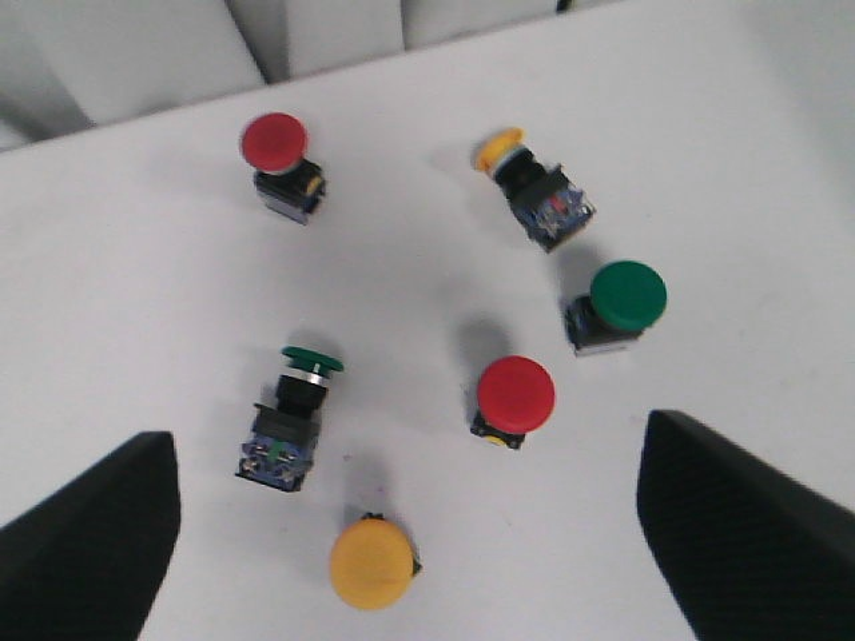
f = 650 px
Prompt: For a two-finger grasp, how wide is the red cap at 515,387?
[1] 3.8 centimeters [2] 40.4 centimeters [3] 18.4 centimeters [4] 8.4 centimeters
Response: 1

